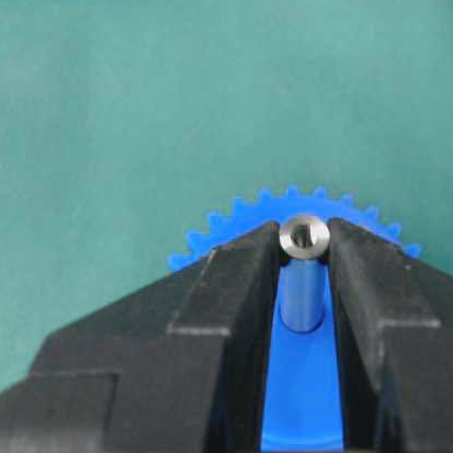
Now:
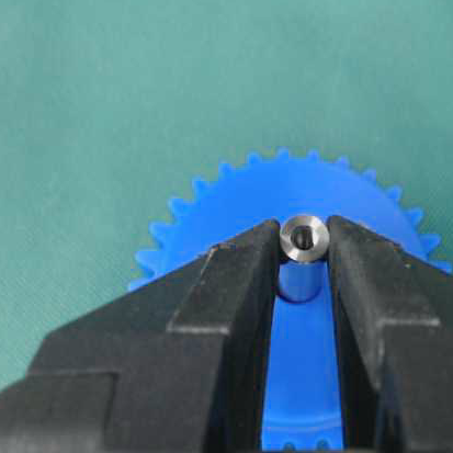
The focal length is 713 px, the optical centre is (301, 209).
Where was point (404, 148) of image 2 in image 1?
[404, 185]
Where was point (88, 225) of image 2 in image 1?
[108, 254]
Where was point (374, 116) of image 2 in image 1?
[377, 154]
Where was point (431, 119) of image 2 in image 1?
[430, 157]
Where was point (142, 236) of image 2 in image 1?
[158, 265]
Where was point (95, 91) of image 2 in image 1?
[117, 127]
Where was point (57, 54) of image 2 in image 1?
[81, 91]
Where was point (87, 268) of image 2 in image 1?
[107, 294]
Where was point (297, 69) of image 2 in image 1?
[306, 108]
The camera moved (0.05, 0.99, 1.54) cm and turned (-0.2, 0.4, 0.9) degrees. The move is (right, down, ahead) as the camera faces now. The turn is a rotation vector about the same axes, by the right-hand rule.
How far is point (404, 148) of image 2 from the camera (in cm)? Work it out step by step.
Same point in image 1: (404, 185)
Lens distortion: small
Corrected for the turn = (404, 185) rotated by (0.2, -0.4, -0.9) degrees = (399, 181)
Disparity in y = 181 - 148 = 33 px
Pixels from centre = 181 - 209 = -28 px
Depth = (focal length × move down - pixels from centre × move ahead) / disparity = (713 × 0.99 - (-28) × 1.54) / 33 = (705.87 - (-43.12)) / 33 = 748.99 / 33 = 22.7 cm
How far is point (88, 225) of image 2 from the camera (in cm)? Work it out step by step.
Same point in image 1: (108, 254)
Lens distortion: small
Corrected for the turn = (108, 254) rotated by (0.2, -0.4, -0.9) degrees = (103, 255)
Disparity in y = 255 - 225 = 30 px
Pixels from centre = 255 - 209 = 46 px
Depth = (focal length × move down - pixels from centre × move ahead) / disparity = (713 × 0.99 - 46 × 1.54) / 30 = (705.87 - 70.84) / 30 = 635.03 / 30 = 21.2 cm
